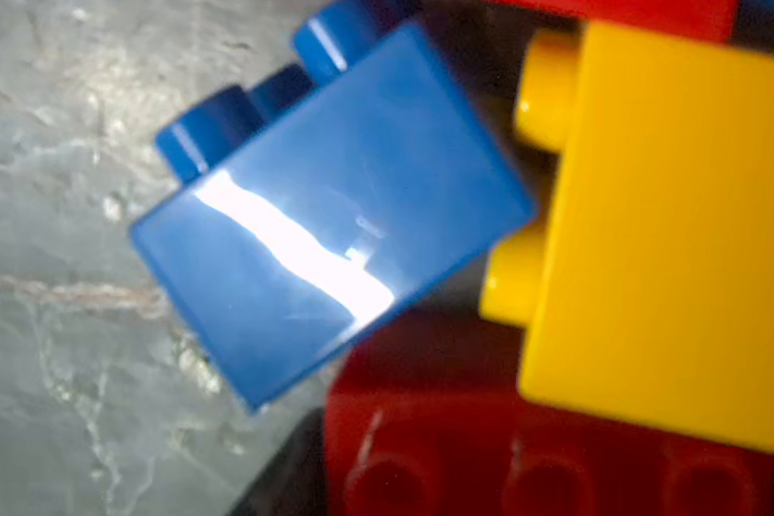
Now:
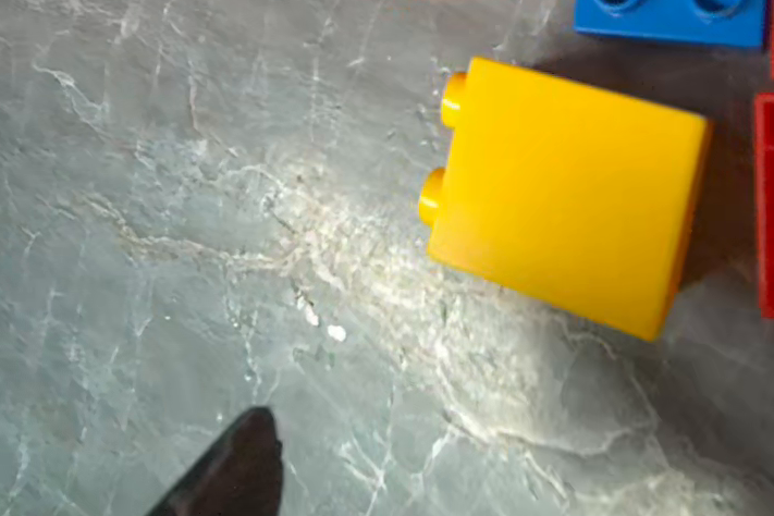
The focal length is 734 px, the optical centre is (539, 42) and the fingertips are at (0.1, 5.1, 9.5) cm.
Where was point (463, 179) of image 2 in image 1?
[584, 250]
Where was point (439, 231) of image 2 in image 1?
[542, 342]
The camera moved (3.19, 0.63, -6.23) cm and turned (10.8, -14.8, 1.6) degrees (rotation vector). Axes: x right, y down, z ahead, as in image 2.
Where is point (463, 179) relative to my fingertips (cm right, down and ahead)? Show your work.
Match in image 1: (584, 250)
Lens distortion: small
Corrected for the turn = (584, 250) rotated by (-10.8, 14.8, -1.6) degrees = (803, 423)
Shift in x = 803 − 463 = 340 px
Pixels from centre = 803 − 539 = 264 px
Depth = (focal length × move right − pixels from centre × move ahead) ÷ shift = (734 × 3.19 − 264 × (-6.23)) ÷ 340 = (2341.46 − (-1644.72)) ÷ 340 = 3986.18 ÷ 340 = 11.7 cm
Right of the camera ≈ -1.2 cm
Down from the camera ≈ 2.0 cm
Offset = (right, down, depth) − fingertips = (-1.2, 2.0, 11.7) − (0.1, 5.1, 9.5) = (-1.3, -3.1, 2.2) cm
Would the fingertips close on that exact spot? no
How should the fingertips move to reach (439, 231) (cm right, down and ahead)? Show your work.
Match in image 1: (542, 342)
Lens distortion: small
Corrected for the turn = (542, 342) rotated by (-10.8, 14.8, -1.6) degrees = (760, 533)
Shift in x = 760 − 439 = 321 px
Pixels from centre = 760 − 539 = 221 px
Depth = (focal length × move right − pixels from centre × move ahead) ÷ shift = (734 × 3.19 − 221 × (-6.23)) ÷ 321 = (2341.46 − (-1376.83)) ÷ 321 = 3718.29 ÷ 321 = 11.6 cm
Right of the camera ≈ -1.6 cm
Down from the camera ≈ 2.8 cm
Offset = (right, down, depth) − fingertips = (-1.6, 2.8, 11.6) − (0.1, 5.1, 9.5) = (-1.7, -2.3, 2.1) cm
Would the fingertips close on that exact spot? no
